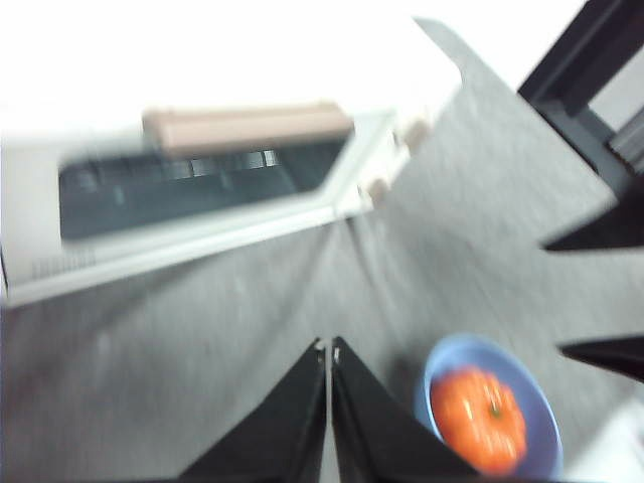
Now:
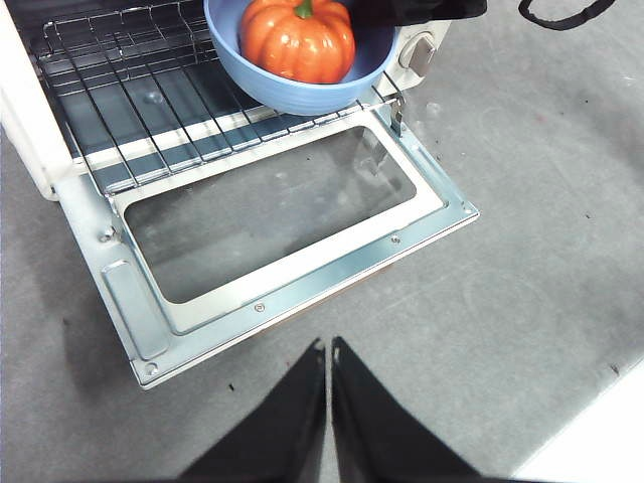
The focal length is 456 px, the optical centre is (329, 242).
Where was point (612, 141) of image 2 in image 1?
[527, 272]
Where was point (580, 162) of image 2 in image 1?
[502, 289]
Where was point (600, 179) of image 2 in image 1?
[519, 306]
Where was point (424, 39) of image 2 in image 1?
[380, 180]
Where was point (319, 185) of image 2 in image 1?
[276, 297]
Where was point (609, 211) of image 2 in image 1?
[527, 337]
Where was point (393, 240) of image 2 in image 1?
hidden
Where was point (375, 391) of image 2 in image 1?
on the gripper
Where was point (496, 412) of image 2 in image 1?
out of view
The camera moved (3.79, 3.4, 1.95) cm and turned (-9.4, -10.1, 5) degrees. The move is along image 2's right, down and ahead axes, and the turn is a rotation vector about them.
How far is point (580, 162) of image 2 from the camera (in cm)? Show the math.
Match in image 1: (502, 289)
Lens distortion: small
Without the rotation = (502, 289) rotated by (9.4, 10.1, -5) degrees = (602, 194)
Parallax in y = 194 − 162 = 32 px
Pixels from centre = 194 − 242 = -48 px
Depth = (focal length × move down − pixels from centre × move ahead) / parallax = (456 × 3.4 − (-48) × 1.95) / 32 = (1550.4 − (-93.6)) / 32 = 1644 / 32 = 51.4 cm
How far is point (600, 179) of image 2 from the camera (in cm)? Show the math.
Match in image 1: (519, 306)
Lens distortion: small
Without the rotation = (519, 306) rotated by (9.4, 10.1, -5) degrees = (622, 211)
Parallax in y = 211 − 179 = 32 px
Pixels from centre = 211 − 242 = -31 px
Depth = (focal length × move down − pixels from centre × move ahead) / parallax = (456 × 3.4 − (-31) × 1.95) / 32 = (1550.4 − (-60.45)) / 32 = 1610.85 / 32 = 50.3 cm
